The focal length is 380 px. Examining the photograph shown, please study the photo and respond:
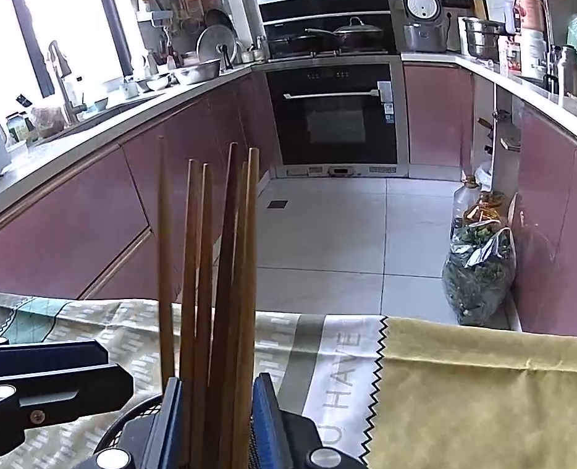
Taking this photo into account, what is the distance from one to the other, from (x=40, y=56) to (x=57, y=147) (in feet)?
3.093

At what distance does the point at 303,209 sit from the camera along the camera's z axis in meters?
2.169

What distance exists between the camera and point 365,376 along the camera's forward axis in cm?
27.1

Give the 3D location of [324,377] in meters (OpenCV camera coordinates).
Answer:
(0.030, 0.108, 0.277)

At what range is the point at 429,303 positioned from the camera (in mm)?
1388

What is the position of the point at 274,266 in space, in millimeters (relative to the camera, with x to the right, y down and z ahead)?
(-63, 146, 1721)

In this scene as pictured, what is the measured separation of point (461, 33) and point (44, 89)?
229.7 cm

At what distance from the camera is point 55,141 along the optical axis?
1121mm

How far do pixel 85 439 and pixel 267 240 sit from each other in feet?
5.547

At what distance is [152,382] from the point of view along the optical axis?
28.8 centimetres

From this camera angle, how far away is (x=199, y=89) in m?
1.583

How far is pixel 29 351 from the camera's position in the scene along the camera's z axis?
0.122 m

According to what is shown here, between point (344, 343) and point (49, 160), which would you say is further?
point (49, 160)

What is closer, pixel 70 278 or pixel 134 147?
pixel 70 278

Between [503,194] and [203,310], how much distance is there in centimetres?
168.3

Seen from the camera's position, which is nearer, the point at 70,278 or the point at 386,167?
the point at 70,278

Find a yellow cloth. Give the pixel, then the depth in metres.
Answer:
(522, 424), 0.212 metres

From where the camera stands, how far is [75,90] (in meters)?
1.440
